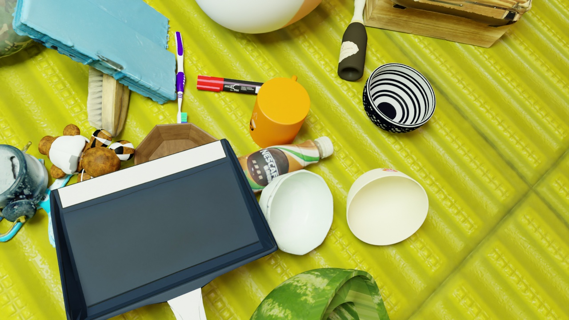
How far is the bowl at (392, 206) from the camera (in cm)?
61.3
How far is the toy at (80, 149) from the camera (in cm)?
55.6
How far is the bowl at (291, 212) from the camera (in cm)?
58.0
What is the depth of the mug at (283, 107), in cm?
63.0
